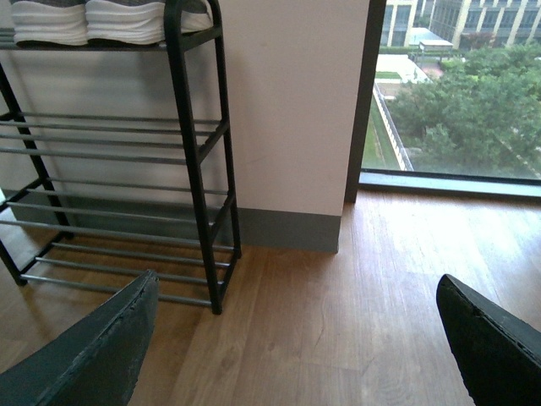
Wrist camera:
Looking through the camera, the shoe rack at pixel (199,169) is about 548 millimeters away.
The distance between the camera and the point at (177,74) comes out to 453 millimeters.
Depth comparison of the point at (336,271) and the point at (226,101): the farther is the point at (336,271).
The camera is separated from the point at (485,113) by 1001 millimeters.
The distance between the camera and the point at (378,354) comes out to 644 millimeters.
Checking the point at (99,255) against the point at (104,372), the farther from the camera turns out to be the point at (99,255).
